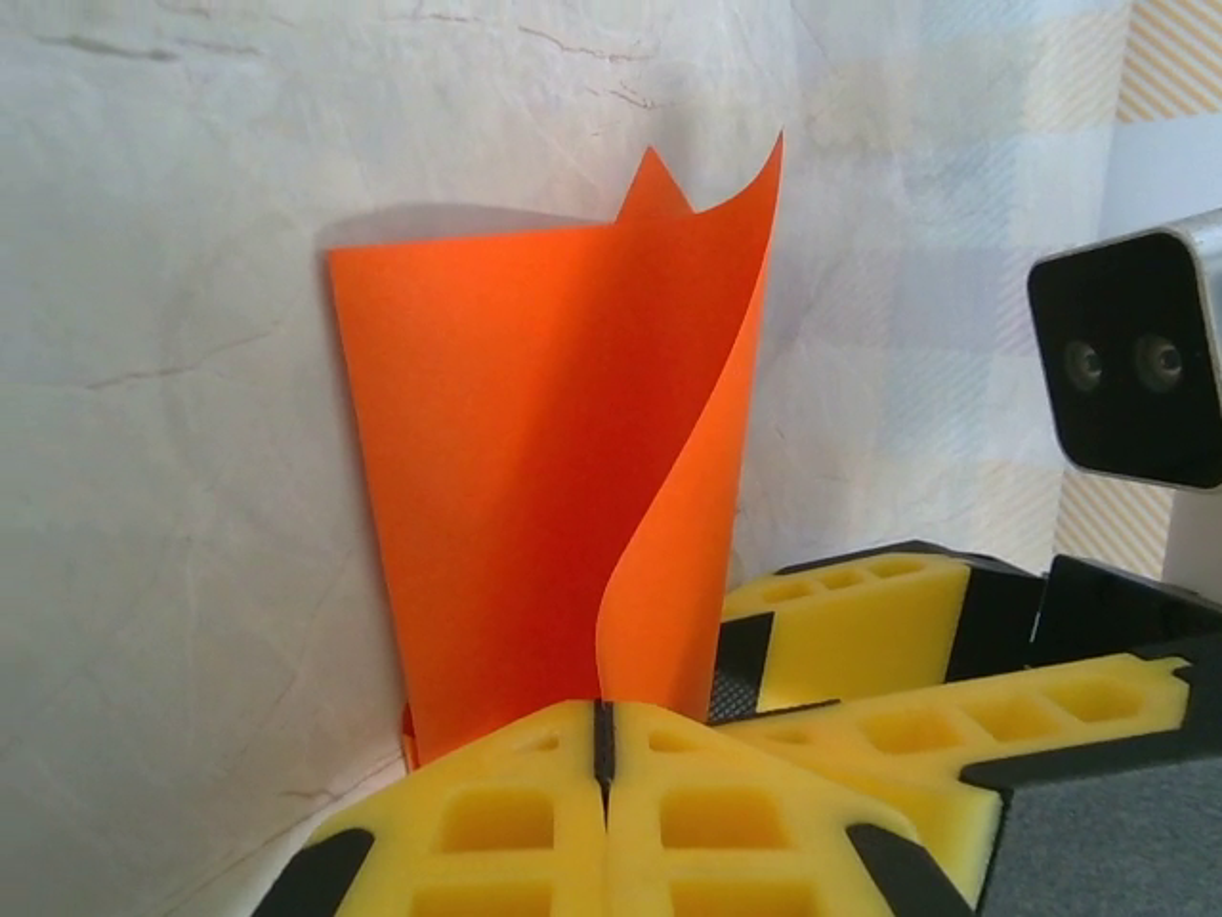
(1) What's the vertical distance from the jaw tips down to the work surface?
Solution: The drop is 2.2 centimeters.
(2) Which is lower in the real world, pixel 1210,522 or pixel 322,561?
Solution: Pixel 322,561 is lower.
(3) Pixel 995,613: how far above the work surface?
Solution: It's 4.8 centimeters up.
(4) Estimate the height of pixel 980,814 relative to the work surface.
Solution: Its height is 6.2 centimeters.
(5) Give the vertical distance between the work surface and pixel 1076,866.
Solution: It's 7.1 centimeters up.
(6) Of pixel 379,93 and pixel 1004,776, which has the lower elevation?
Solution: Pixel 379,93 is lower.
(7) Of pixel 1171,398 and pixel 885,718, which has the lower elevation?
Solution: Pixel 885,718 is lower.
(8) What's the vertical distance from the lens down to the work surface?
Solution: It's 7.5 centimeters up.
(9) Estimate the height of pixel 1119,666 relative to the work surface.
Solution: Its height is 7.0 centimeters.
